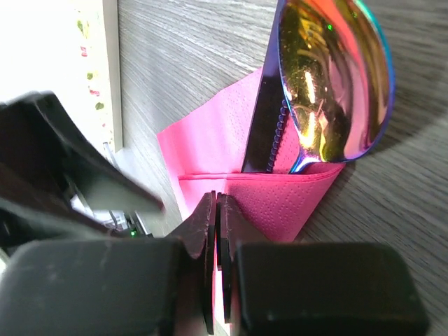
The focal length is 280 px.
In gripper-forward terms, how far away is the napkin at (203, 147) from the tips?
It's 0.040 metres.
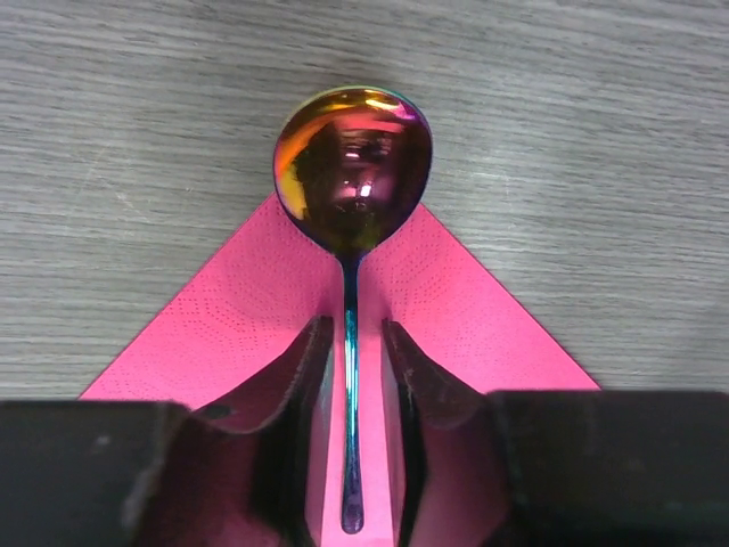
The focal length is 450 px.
In gripper-forward terms, how far away is the iridescent spoon from the tips?
It's 0.014 metres.
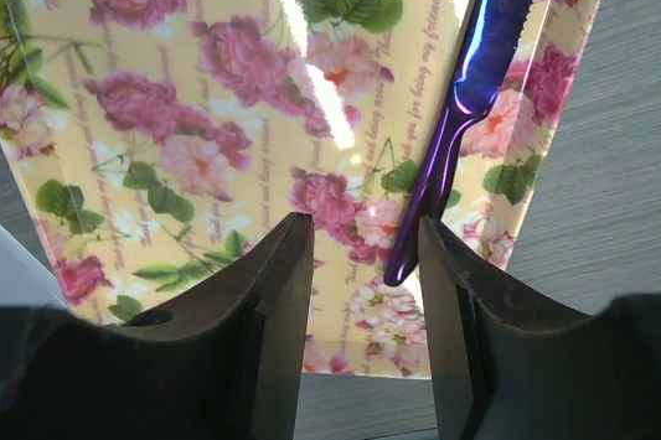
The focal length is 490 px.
In gripper-forward terms, how far away is the knife blade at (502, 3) from the tips?
It's 0.066 metres.
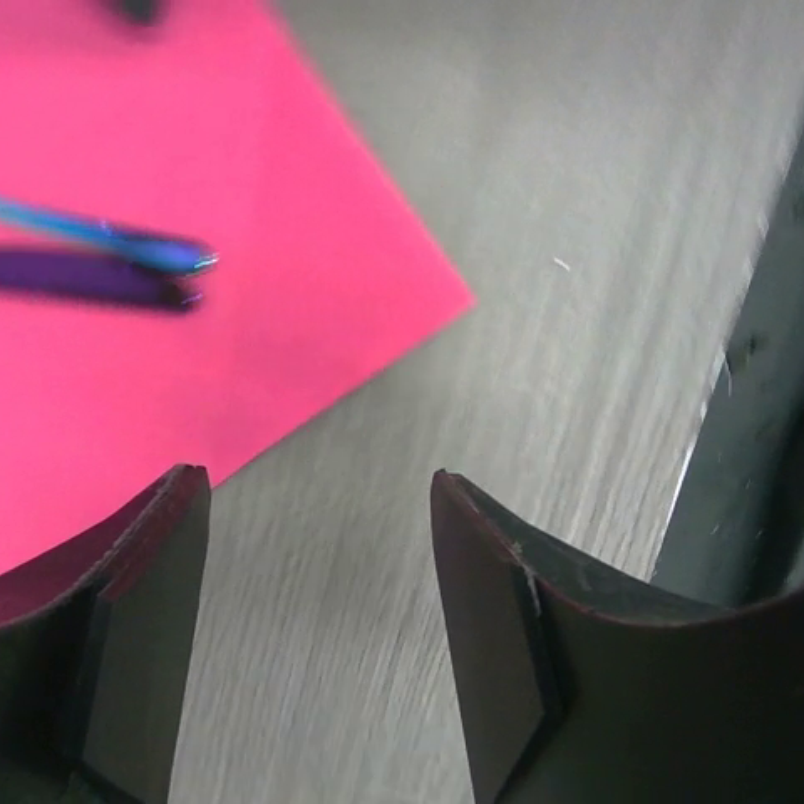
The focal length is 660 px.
In gripper-forward terms, how far away is the iridescent spoon from the tips?
It's 0.098 metres.
